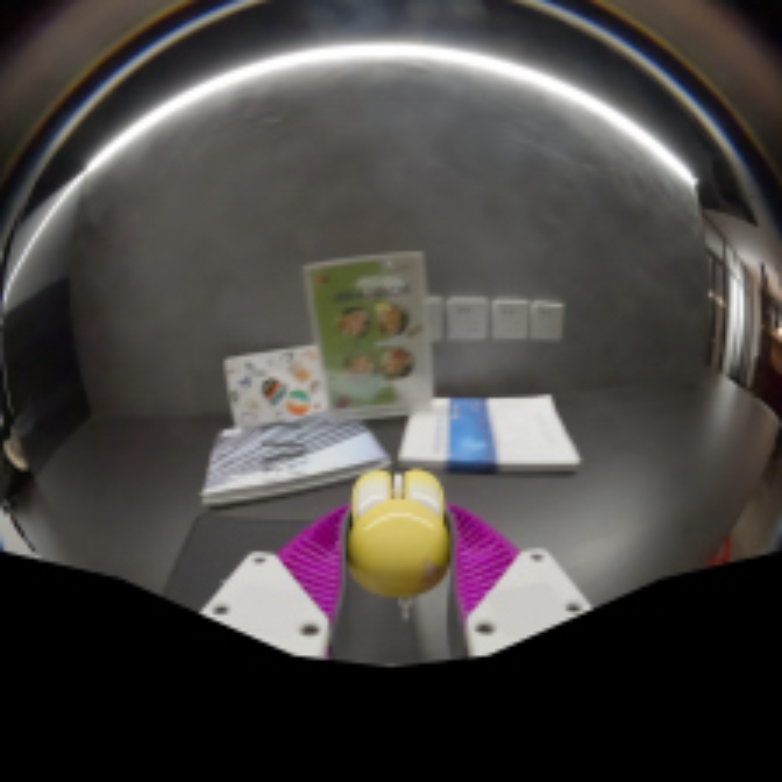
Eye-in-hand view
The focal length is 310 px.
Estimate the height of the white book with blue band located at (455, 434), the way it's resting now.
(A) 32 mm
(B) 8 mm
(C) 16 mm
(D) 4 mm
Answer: (A) 32 mm
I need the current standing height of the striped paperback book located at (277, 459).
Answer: 22 mm
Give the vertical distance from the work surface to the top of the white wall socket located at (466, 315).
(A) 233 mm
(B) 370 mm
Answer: (A) 233 mm
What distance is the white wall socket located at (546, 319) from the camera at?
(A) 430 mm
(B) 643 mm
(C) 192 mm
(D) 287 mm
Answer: (B) 643 mm
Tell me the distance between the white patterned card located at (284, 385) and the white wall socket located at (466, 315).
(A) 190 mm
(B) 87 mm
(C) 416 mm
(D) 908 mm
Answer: (C) 416 mm
